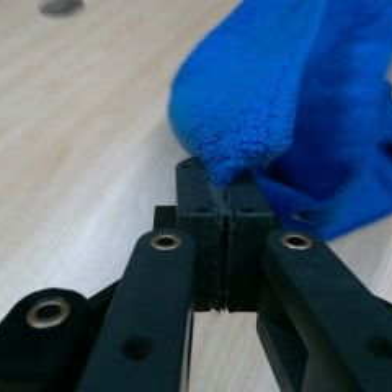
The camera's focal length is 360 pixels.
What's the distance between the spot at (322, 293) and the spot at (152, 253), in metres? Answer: 0.03 m
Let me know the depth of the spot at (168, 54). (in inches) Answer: 13 in
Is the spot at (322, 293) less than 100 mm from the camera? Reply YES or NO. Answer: YES
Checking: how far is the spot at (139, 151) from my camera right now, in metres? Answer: 0.25 m
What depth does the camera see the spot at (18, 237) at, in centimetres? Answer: 21 cm
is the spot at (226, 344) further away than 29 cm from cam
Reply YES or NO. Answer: NO
